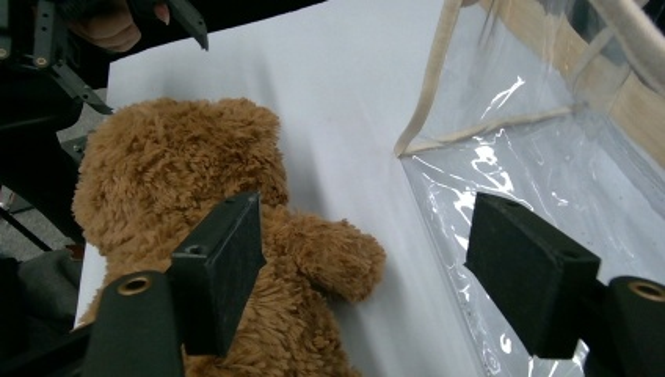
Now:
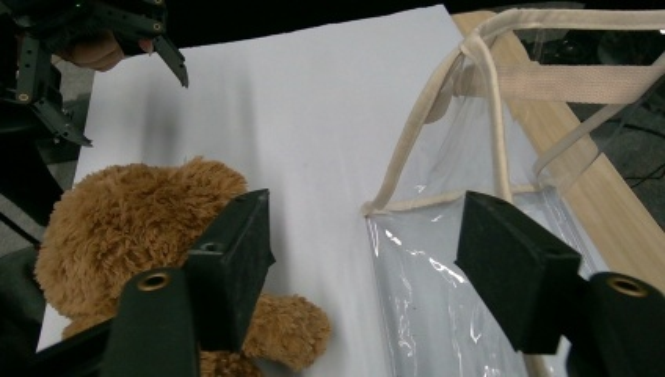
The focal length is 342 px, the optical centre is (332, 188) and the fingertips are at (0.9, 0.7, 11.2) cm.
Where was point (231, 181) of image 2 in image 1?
[263, 113]
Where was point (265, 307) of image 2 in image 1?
[316, 222]
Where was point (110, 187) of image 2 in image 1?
[143, 111]
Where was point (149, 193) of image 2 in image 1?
[184, 115]
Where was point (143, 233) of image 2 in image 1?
[182, 147]
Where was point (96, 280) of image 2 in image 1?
[138, 195]
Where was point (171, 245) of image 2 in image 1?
[212, 159]
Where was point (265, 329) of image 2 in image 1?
[320, 243]
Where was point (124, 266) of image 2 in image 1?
[166, 180]
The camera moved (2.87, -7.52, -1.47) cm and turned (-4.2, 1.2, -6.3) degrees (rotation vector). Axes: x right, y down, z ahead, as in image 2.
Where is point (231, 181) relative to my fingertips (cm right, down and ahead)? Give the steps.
Same point in image 1: (263, 113)
Lens distortion: small
With the camera's turn undone = (263, 113) rotated by (4.2, -1.2, 6.3) degrees = (264, 78)
Parallax in y = 78 - 181 = -103 px
Pixels from centre = 78 - 188 = -110 px
Depth = (focal length * move down - pixels from centre * move ahead) / parallax = (342 * (-7.52) - (-110) * (-1.47)) / (-103) = (-2571.84 - 161.7) / (-103) = -2733.54 / (-103) = 26.5 cm
Right of the camera = (x - centre x) * depth / focal length = (231 - 332) * 26.5 / 342 = -7.8 cm
Down from the camera = (y - centre y) * depth / focal length = (181 - 188) * 26.5 / 342 = -0.5 cm
From the fingertips = (right, down, depth) - fingertips = (-7.8, -0.5, 26.5) - (0.9, 0.7, 11.2) = (-8.7, -1.2, 15.3) cm
Would the fingertips close on that exact spot? no
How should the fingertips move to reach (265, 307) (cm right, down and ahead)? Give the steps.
Same point in image 1: (316, 222)
Lens distortion: small
With the camera's turn undone = (316, 222) rotated by (4.2, -1.2, 6.3) degrees = (307, 195)
Parallax in y = 195 - 307 = -112 px
Pixels from centre = 195 - 188 = 7 px
Depth = (focal length * move down - pixels from centre * move ahead) / parallax = (342 * (-7.52) - 7 * (-1.47)) / (-112) = (-2571.84 - (-10.29)) / (-112) = -2561.55 / (-112) = 22.9 cm
Right of the camera = (x - centre x) * depth / focal length = (265 - 332) * 22.9 / 342 = -4.5 cm
Down from the camera = (y - centre y) * depth / focal length = (307 - 188) * 22.9 / 342 = 8.0 cm
From the fingertips = (right, down, depth) - fingertips = (-4.5, 8.0, 22.9) - (0.9, 0.7, 11.2) = (-5.4, 7.3, 11.7) cm
Would the fingertips close on that exact spot? no
